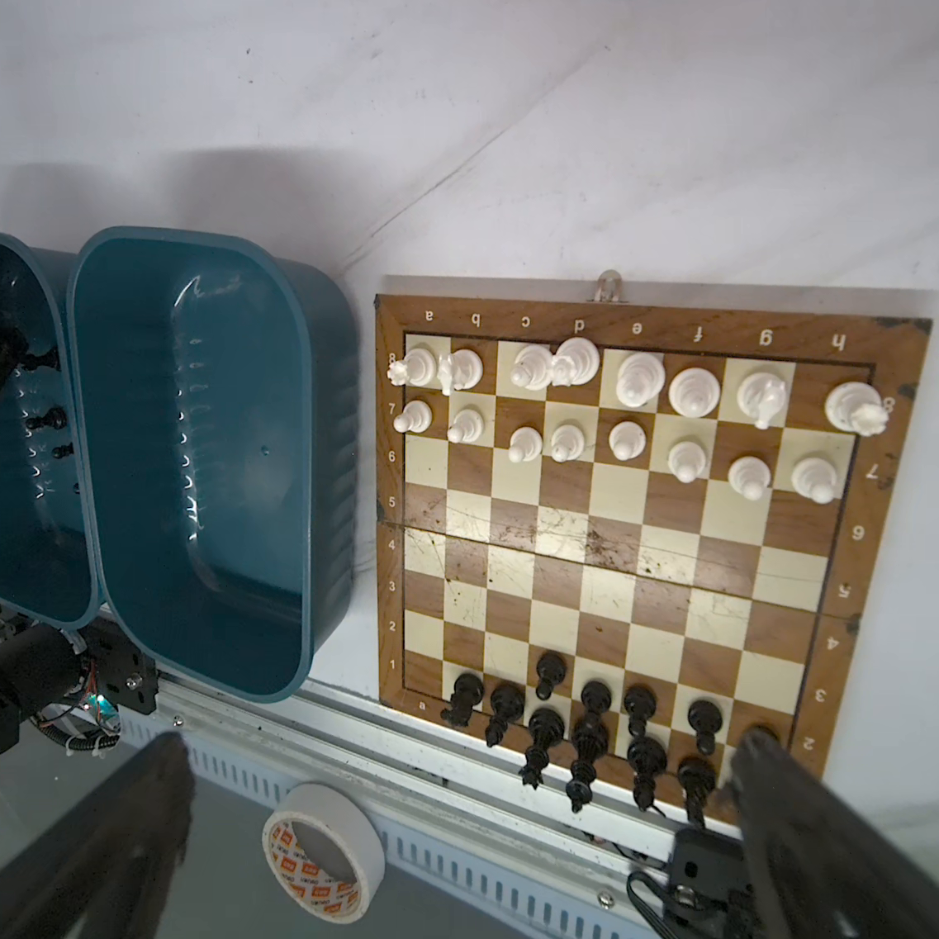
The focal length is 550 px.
Is a left pan the correct fix for the board seen at 694,593 being off-centre?
No.
To push the board seen at 694,593 aside, should the gripper travel along the left or right part of the frame?
Right.
